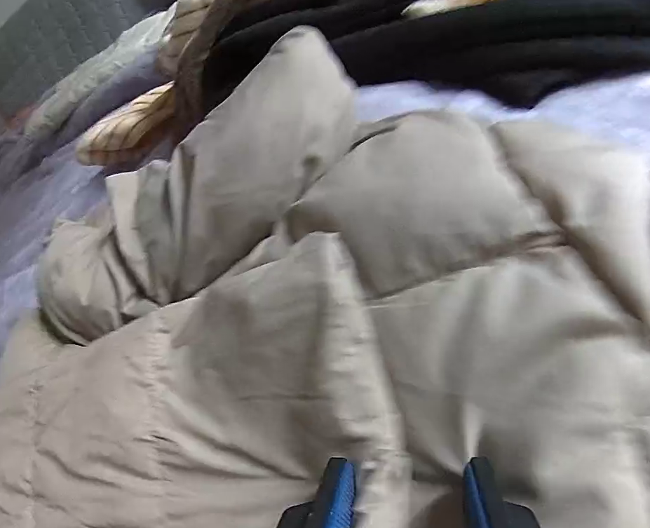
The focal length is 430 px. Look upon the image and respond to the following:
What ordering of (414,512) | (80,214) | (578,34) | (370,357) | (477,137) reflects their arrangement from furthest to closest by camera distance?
(80,214) → (578,34) → (477,137) → (370,357) → (414,512)

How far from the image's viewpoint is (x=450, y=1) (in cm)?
23.2

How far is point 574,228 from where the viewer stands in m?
0.116

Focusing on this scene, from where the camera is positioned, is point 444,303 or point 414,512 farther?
point 444,303

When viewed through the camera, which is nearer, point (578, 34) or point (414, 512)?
point (414, 512)

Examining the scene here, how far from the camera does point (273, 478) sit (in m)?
0.118

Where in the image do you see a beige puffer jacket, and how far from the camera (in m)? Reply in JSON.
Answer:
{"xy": [487, 320], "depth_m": 0.111}

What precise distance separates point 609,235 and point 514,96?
6.06 inches

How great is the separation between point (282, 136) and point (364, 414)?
112 mm

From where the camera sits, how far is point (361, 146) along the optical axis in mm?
170

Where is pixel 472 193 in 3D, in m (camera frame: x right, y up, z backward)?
(0.048, 0.025, -0.138)

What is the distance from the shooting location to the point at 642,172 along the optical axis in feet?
0.398

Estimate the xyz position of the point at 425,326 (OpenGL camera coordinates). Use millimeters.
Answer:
(28, -17, -119)

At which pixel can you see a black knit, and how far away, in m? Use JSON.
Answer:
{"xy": [487, 11], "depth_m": 0.224}

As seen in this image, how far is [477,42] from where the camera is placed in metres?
0.231

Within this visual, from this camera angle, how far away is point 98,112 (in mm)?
708

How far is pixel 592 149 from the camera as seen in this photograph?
0.133m

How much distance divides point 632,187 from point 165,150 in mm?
367

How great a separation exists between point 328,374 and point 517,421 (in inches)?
2.09
